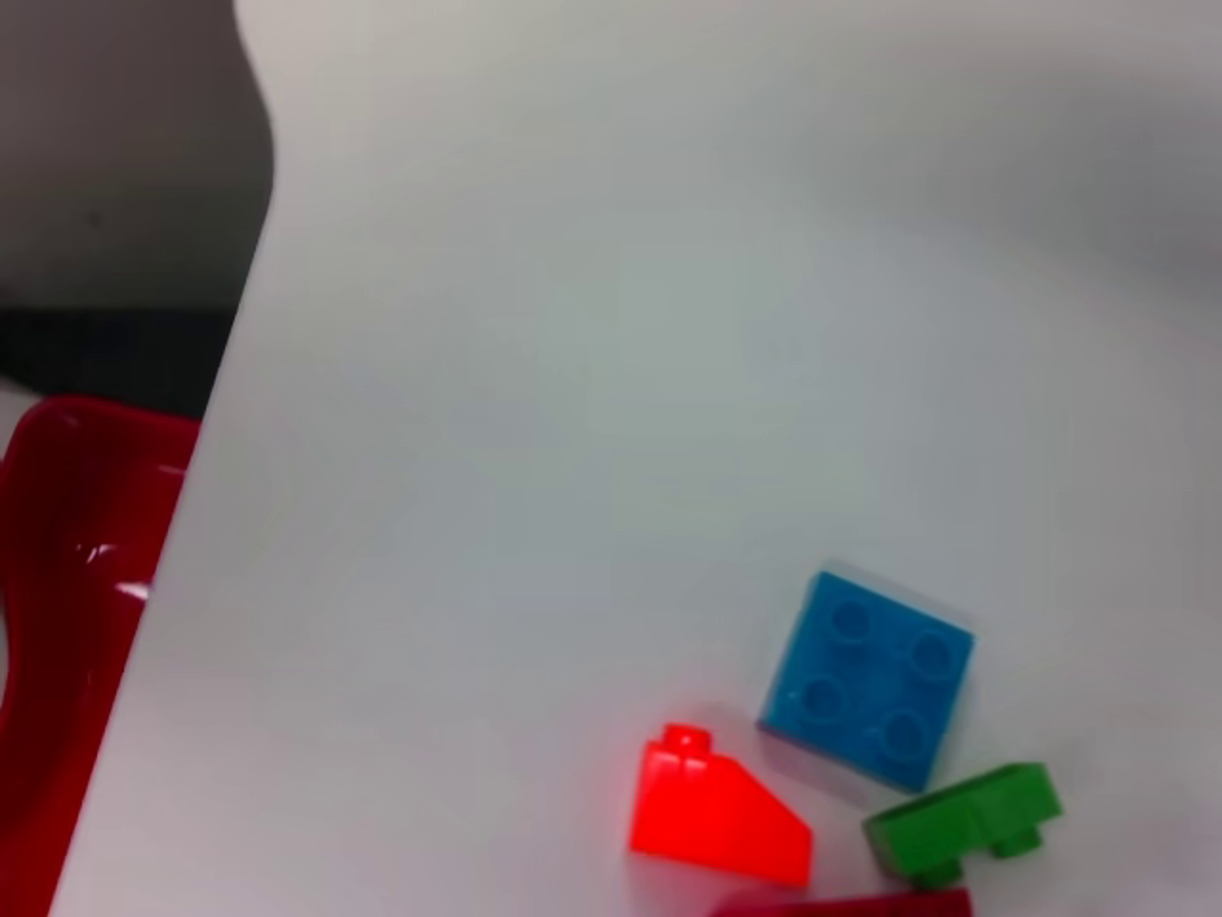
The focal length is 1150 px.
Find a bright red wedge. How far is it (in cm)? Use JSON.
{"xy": [716, 824], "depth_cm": 20.2}
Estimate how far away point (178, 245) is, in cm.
88.1
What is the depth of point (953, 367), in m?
0.24
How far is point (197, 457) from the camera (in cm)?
22.7
